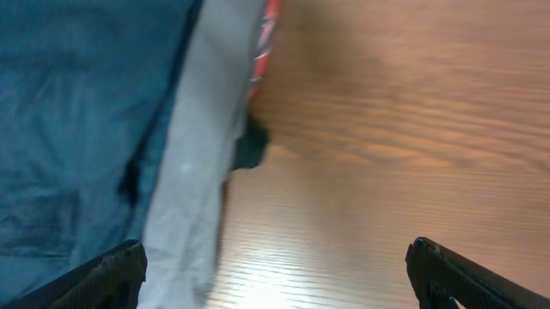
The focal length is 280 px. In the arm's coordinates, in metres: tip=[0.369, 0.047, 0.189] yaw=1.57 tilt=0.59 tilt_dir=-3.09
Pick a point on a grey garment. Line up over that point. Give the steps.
Grey garment: at (207, 125)
Going straight down, the gripper lands at: (283, 211)
Offset right in the picture ~ -0.071 m
Offset up in the picture ~ 0.082 m
Picture right, in the arm's axes = (cos(yaw), sin(yaw)) = (cos(1.57), sin(1.57)) = (0.001, 1.000)
Picture up, in the arm's axes = (-sin(yaw), cos(yaw)) = (-1.000, 0.001)
Move = offset right * picture right + offset up * picture up = -0.071 * (0.001, 1.000) + 0.082 * (-1.000, 0.001) = (-0.082, -0.071) m
New position = tip + move = (0.369, 0.047) + (-0.082, -0.071) = (0.287, -0.024) m
Distance to move = sqrt((-0.082)**2 + (-0.071)**2) = 0.108 m
Lined up to begin with (within 0.02 m)? 0.108 >= 0.02, so no
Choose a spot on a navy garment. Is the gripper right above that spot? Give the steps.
Navy garment: at (92, 52)
Going straight down, the gripper lands at: (283, 211)
Offset right in the picture ~ -0.188 m
Offset up in the picture ~ 0.154 m
Picture right, in the arm's axes = (cos(yaw), sin(yaw)) = (cos(1.57), sin(1.57)) = (0.001, 1.000)
Picture up, in the arm's axes = (-sin(yaw), cos(yaw)) = (-1.000, 0.001)
Move = offset right * picture right + offset up * picture up = -0.188 * (0.001, 1.000) + 0.154 * (-1.000, 0.001) = (-0.154, -0.188) m
New position = tip + move = (0.369, 0.047) + (-0.154, -0.188) = (0.215, -0.141) m
Distance to move = sqrt((-0.154)**2 + (-0.188)**2) = 0.243 m
Lined up (within 0.02 m)? 0.243 >= 0.02, so no
